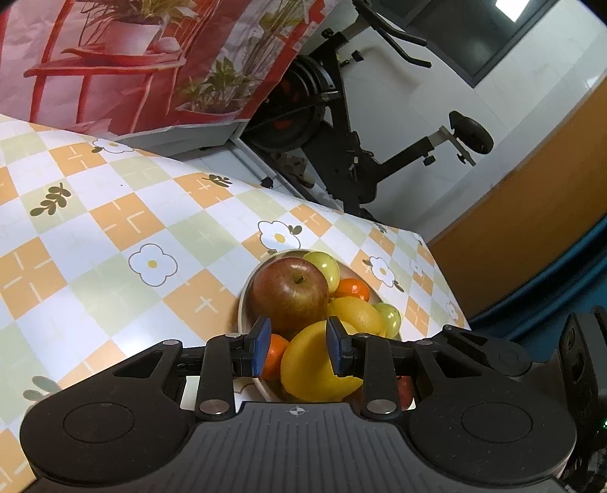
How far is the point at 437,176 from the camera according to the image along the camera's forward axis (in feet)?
4.11

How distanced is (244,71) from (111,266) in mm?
922

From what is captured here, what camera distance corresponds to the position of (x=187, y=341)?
20.0 cm

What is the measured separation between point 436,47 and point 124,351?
1673mm

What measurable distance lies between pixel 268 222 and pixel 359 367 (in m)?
0.26

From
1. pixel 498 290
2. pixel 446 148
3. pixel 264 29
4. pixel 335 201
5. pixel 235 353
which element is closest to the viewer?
pixel 235 353

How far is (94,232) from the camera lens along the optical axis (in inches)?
7.83

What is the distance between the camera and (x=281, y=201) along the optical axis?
1.274 feet

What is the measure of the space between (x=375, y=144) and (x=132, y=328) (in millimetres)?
1385

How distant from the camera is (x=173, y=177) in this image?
29.4 cm

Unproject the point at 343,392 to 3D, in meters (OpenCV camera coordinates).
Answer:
(0.028, 0.083, 0.159)

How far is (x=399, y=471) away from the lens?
4.0 cm

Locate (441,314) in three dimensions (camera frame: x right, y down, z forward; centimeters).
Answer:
(25.9, 10.4, 46.1)

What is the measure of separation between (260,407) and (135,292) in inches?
7.04

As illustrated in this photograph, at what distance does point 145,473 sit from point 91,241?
0.719ft

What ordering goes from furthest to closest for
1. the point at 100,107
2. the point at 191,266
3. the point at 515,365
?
1. the point at 100,107
2. the point at 191,266
3. the point at 515,365

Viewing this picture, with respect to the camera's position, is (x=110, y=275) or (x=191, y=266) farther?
(x=191, y=266)

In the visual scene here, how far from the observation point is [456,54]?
1009 mm

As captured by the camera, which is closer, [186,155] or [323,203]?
[186,155]

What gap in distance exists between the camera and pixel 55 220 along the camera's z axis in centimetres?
17.8

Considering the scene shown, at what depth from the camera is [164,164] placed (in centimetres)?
30.0

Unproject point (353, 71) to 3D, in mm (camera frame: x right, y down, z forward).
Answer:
(280, -939, 1199)

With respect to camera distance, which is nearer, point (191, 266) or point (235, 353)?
point (235, 353)
